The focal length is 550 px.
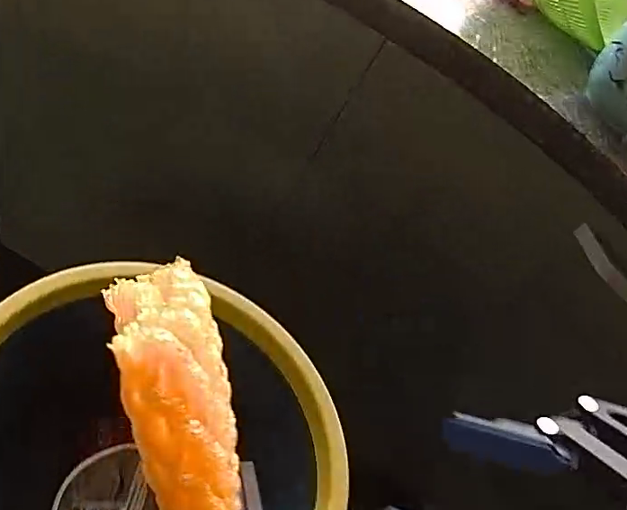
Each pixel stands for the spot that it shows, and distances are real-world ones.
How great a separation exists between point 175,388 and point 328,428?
237mm

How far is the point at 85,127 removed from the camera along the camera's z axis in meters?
0.61

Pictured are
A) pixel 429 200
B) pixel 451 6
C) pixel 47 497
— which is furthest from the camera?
pixel 429 200

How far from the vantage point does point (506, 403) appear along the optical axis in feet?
2.21

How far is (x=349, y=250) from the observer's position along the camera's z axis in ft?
1.98

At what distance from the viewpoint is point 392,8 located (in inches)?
15.84

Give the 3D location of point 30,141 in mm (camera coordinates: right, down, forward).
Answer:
(-363, -163, 654)

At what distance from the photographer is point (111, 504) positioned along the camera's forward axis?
341 millimetres

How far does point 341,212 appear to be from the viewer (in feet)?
1.87

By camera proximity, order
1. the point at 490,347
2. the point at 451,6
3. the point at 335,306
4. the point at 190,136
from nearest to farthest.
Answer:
1. the point at 451,6
2. the point at 190,136
3. the point at 490,347
4. the point at 335,306

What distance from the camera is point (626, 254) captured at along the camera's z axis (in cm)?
46.5

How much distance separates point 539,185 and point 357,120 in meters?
0.17

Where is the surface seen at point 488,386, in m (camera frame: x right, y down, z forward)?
(0.227, 0.157, 0.668)

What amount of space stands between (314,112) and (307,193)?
0.322 ft

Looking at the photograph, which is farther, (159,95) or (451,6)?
(159,95)

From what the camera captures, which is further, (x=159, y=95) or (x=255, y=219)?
(x=255, y=219)

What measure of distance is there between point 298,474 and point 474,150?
0.31 m

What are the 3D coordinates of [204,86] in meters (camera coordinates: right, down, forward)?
(-0.099, -0.166, 0.516)

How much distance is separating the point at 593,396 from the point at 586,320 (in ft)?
0.43

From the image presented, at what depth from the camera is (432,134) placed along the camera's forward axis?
18.55 inches

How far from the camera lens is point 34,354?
0.29 m

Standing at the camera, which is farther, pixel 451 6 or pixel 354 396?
pixel 354 396

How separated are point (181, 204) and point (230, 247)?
0.08m
